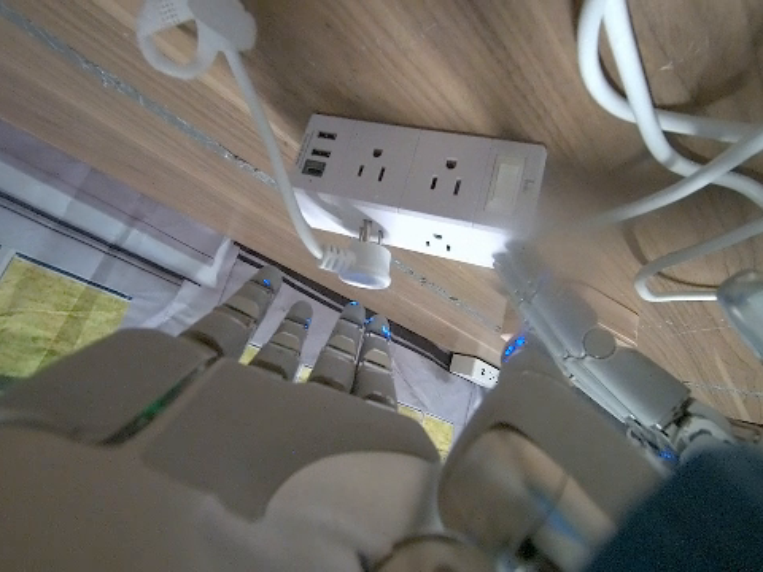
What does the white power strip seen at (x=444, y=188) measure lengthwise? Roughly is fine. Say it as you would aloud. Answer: One hundred thirty-nine millimetres.
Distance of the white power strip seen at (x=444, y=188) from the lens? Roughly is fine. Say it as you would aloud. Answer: One hundred ninety-five millimetres.
